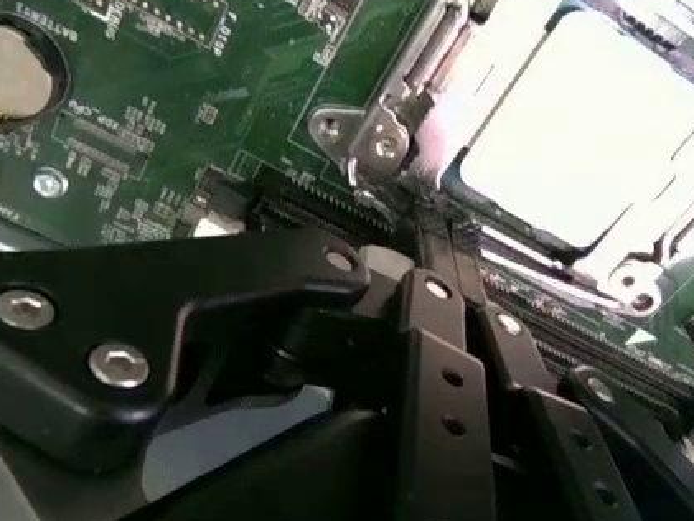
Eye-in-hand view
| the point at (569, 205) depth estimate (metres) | 0.15 |
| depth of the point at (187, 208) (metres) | 0.16 |
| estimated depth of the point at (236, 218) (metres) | 0.15 |
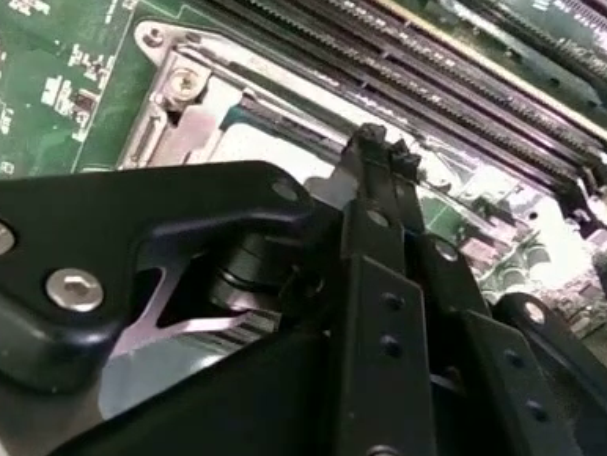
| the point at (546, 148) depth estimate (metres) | 0.17 |
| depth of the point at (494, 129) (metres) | 0.17 |
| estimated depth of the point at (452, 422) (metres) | 0.08 |
